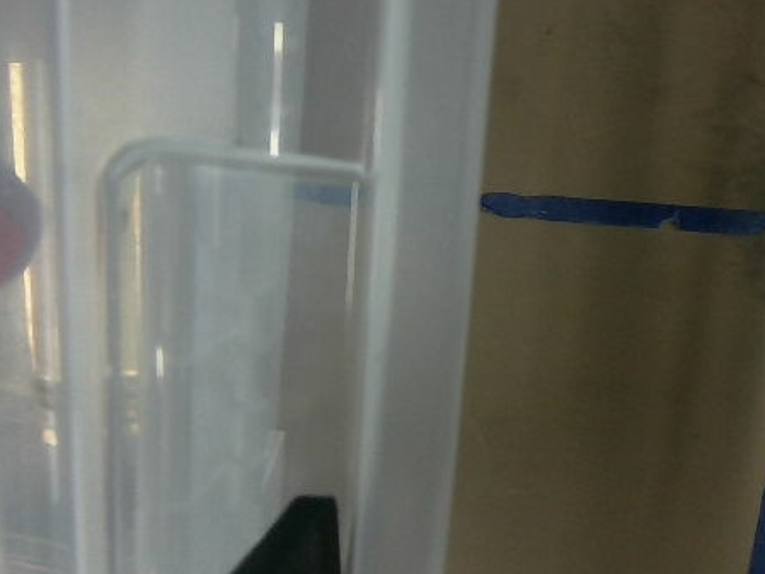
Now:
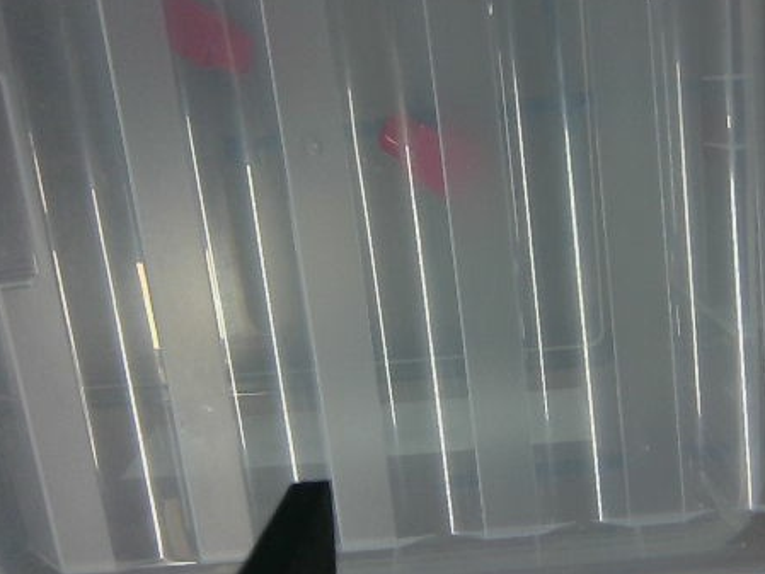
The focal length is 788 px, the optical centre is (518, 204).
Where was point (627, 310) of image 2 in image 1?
out of view
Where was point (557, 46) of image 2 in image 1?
out of view
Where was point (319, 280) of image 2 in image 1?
out of view
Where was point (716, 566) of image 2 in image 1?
out of view
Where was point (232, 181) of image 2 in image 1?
out of view
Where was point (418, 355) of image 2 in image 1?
out of view
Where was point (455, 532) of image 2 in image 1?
out of view
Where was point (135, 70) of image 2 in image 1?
out of view
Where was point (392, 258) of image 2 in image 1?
out of view
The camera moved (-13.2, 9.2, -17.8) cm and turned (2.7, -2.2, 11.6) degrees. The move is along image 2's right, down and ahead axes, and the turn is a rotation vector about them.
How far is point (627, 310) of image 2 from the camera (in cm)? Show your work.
In image 1: out of view, so can't triangulate
Depth ≈ 32.4 cm
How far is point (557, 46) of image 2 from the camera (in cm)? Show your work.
In image 1: out of view, so can't triangulate
Depth ≈ 30.5 cm
